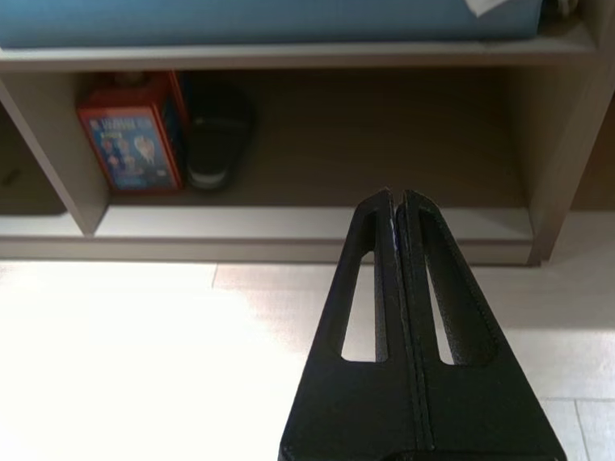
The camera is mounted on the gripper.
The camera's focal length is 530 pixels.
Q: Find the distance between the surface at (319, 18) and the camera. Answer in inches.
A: 25.6 inches
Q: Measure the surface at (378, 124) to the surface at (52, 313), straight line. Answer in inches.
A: 28.0 inches
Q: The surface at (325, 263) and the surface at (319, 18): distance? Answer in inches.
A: 17.9 inches
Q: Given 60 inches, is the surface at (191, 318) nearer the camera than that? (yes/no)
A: Yes
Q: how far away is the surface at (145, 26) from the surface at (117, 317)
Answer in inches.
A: 19.7 inches
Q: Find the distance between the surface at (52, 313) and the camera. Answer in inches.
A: 37.8 inches
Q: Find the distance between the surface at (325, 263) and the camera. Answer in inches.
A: 38.3 inches
